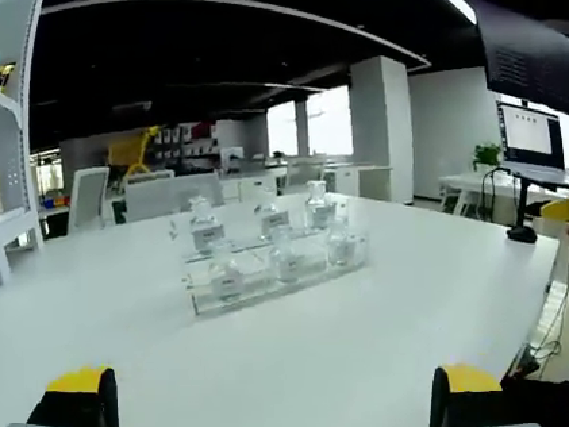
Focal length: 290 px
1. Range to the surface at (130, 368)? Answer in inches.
~10.1 in
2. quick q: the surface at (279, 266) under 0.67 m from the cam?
yes
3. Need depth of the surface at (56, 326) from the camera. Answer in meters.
~0.318 m
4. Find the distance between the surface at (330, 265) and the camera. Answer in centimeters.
~49.8 cm
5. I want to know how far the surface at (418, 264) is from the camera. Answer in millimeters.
~512 mm
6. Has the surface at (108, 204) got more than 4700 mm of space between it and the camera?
no
